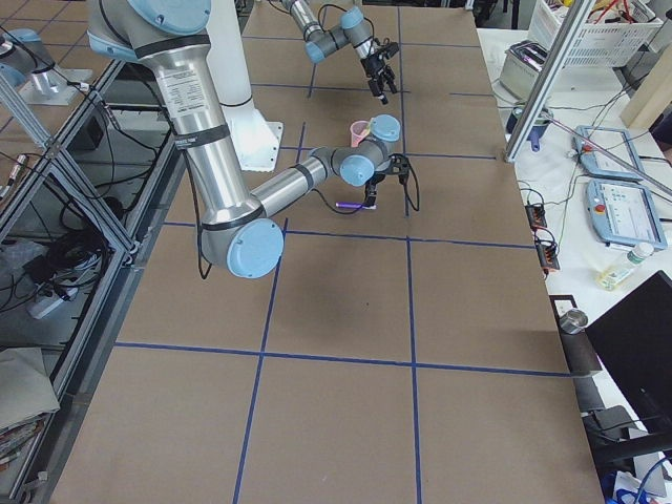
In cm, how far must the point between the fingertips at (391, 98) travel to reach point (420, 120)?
20.4
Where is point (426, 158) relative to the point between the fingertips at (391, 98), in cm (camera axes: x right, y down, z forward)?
13.7, 21.7, 2.1
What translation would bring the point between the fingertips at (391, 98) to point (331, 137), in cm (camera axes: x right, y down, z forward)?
-22.3, 12.0, 8.4
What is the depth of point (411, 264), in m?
1.19
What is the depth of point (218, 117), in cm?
64.6
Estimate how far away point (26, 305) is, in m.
1.89
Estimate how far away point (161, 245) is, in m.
1.22
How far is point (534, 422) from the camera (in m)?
0.93
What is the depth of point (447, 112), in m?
1.62
